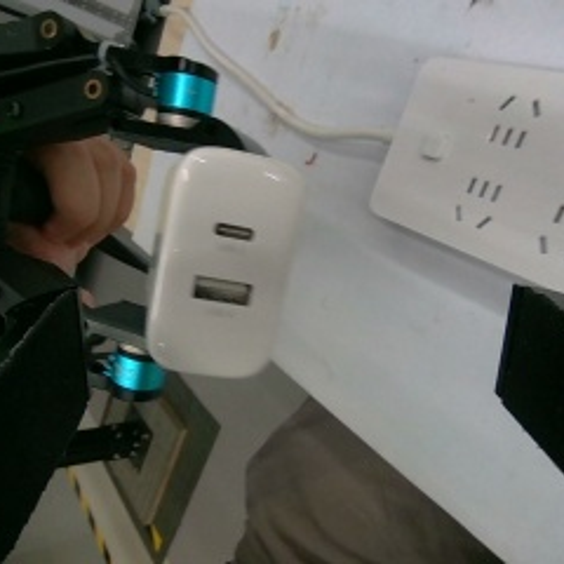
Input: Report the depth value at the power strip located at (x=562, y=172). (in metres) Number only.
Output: 0.214
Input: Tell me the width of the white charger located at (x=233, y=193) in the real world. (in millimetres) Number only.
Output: 28
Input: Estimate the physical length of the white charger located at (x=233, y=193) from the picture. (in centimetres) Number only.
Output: 4.7
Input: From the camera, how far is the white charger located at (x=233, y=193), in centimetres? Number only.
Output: 10.2
